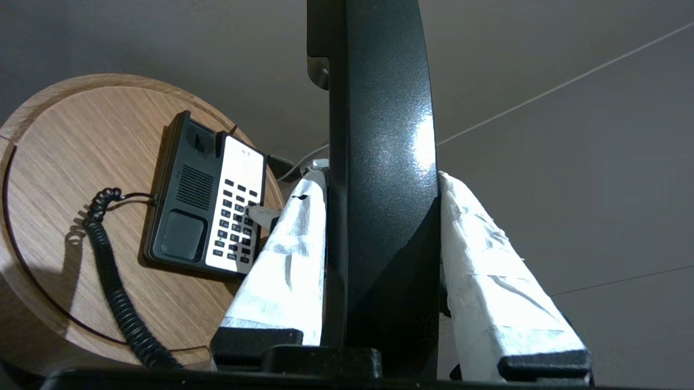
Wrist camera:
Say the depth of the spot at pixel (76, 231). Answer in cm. 36.4 cm
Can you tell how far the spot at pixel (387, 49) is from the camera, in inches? 4.6 in
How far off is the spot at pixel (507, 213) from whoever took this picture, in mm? 948 mm
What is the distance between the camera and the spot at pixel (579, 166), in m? 0.870 m
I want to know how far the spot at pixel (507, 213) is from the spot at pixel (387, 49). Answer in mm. 934 mm
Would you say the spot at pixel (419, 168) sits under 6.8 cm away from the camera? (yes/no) no
